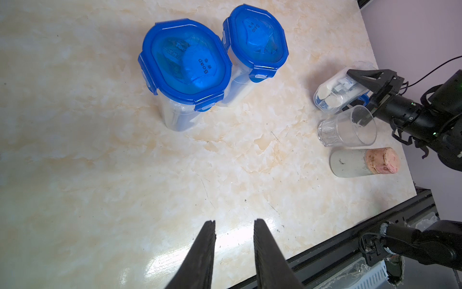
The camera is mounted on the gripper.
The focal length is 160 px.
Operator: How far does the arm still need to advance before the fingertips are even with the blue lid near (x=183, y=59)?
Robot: approx. 10.7 cm
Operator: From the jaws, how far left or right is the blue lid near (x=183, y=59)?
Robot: left by 4.7 cm
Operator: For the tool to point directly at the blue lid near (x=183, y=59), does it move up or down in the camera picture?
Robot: up
